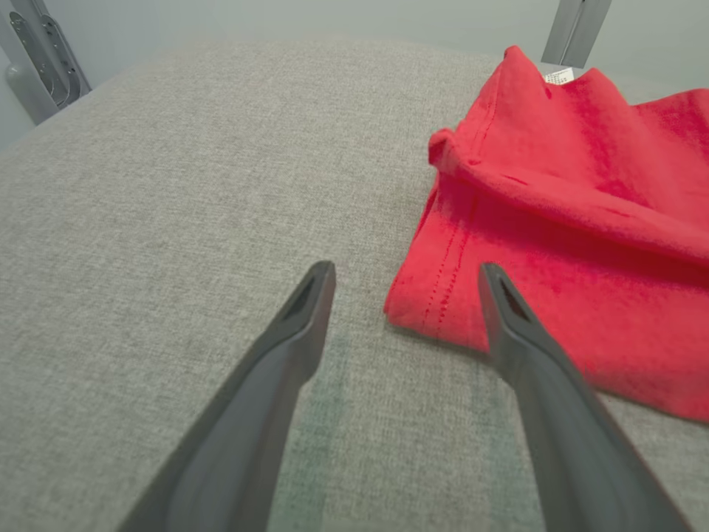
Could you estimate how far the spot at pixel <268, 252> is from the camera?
~154 mm
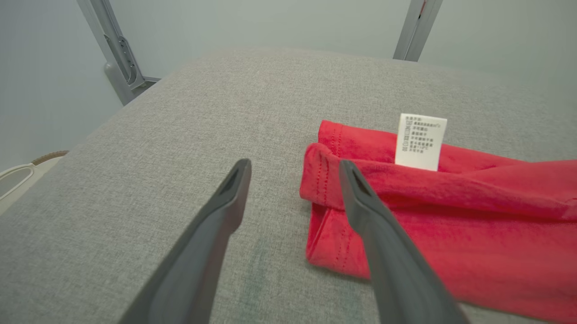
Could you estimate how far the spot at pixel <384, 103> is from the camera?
~247 mm
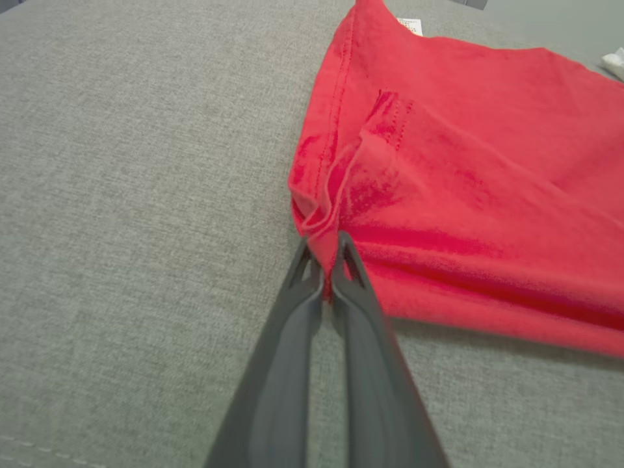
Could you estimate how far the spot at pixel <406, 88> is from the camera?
~189 mm
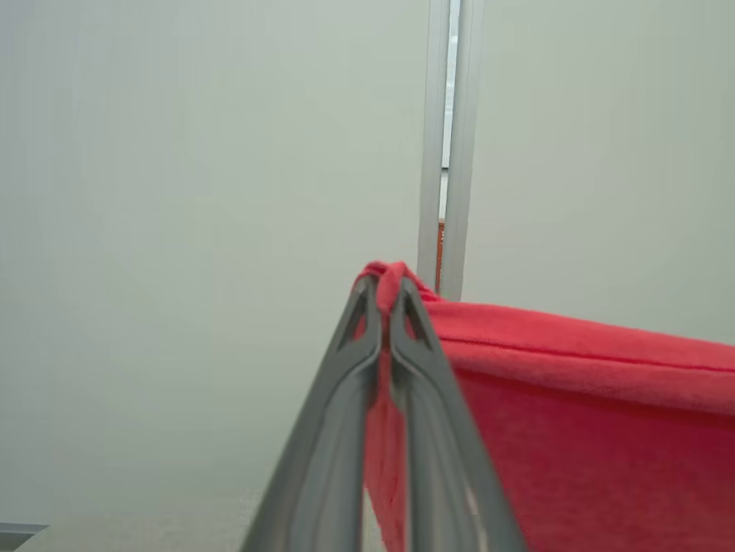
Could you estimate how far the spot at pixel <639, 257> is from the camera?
~683 mm
